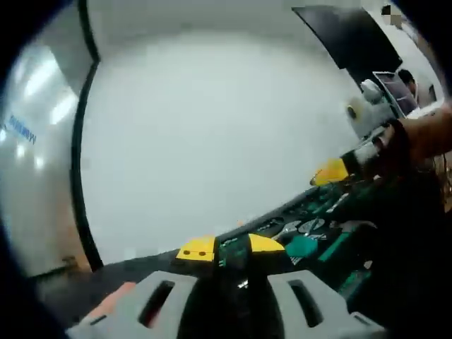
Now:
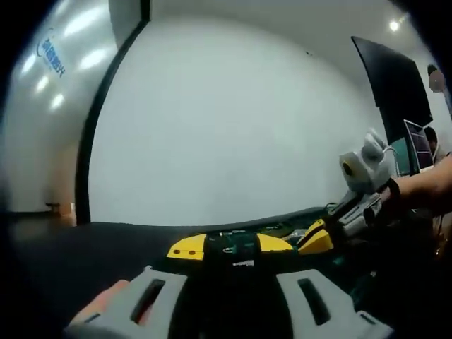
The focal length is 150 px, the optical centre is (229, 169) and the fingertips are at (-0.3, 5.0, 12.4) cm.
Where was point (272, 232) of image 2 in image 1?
[264, 231]
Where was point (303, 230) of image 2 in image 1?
[295, 223]
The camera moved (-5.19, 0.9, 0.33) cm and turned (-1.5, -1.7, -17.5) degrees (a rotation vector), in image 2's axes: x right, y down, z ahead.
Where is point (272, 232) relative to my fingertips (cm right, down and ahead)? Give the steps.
Same point in image 1: (264, 231)
Lens distortion: too large to triangulate
Estimated depth: about 31.9 cm
Right of the camera: about 10.3 cm
Down from the camera: about 14.7 cm
Offset = (right, down, depth) - fingertips = (10.3, 14.7, 31.9) - (-0.3, 5.0, 12.4) = (10.6, 9.7, 19.5) cm
Between the fingers? no
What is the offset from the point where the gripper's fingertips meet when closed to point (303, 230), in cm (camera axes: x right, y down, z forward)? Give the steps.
Same point in image 1: (295, 223)
Lens distortion: too large to triangulate
Estimated depth: about 29.1 cm
Right of the camera: about 17.0 cm
Down from the camera: about 14.0 cm
Offset = (right, down, depth) - fingertips = (17.0, 14.0, 29.1) - (-0.3, 5.0, 12.4) = (17.3, 9.0, 16.7) cm
Between the fingers? no
